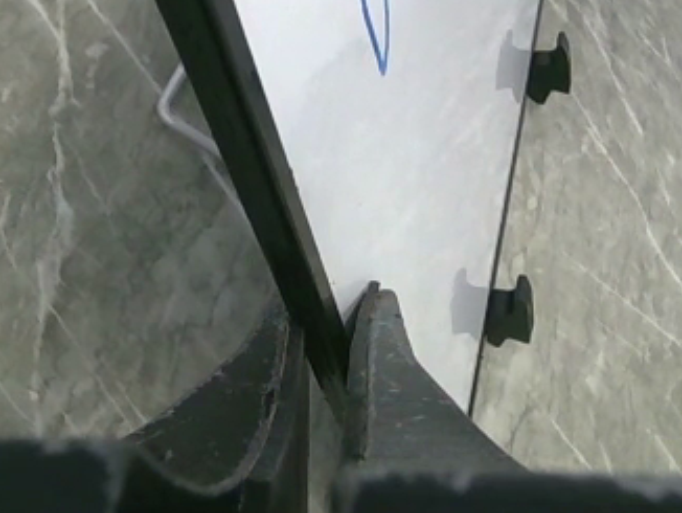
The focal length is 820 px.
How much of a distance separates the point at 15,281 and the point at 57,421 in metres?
0.045

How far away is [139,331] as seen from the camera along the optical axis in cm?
27.0

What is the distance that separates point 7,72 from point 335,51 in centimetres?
19.3

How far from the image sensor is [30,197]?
0.267 metres

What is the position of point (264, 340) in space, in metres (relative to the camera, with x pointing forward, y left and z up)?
(0.117, 0.011, -0.012)

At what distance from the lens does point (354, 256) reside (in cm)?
14.0

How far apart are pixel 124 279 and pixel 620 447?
23.5 centimetres

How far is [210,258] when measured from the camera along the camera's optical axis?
294 mm

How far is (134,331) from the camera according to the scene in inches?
10.61

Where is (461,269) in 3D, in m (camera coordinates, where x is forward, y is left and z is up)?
(0.259, -0.038, -0.004)

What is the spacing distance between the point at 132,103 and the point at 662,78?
363mm

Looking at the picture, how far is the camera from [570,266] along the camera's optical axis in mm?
398

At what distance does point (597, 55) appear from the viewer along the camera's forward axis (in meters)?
0.483

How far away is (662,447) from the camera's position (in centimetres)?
38.6

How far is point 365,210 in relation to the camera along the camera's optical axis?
0.144m

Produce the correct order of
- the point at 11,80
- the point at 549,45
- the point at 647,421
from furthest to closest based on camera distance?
the point at 549,45, the point at 647,421, the point at 11,80

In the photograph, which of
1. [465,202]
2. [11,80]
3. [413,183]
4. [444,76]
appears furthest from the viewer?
[11,80]

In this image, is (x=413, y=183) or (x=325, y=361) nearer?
(x=325, y=361)

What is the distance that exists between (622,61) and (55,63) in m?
0.349

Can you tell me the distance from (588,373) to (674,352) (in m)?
0.071

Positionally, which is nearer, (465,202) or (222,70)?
(222,70)

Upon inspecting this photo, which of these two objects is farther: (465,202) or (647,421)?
(647,421)

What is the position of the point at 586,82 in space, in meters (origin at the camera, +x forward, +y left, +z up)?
(0.466, -0.143, 0.101)
